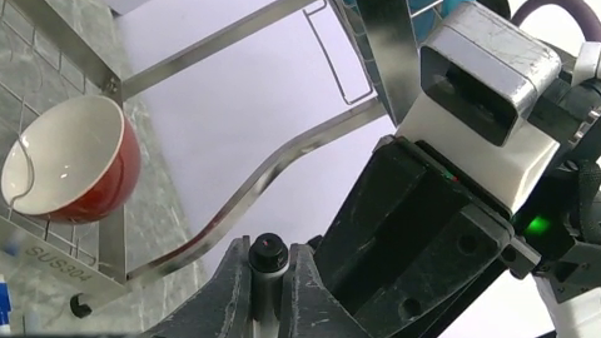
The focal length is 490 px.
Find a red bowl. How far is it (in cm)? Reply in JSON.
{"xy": [70, 169], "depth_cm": 43.2}
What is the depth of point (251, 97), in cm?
85.4
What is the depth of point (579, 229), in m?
0.27
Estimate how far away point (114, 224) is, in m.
0.48
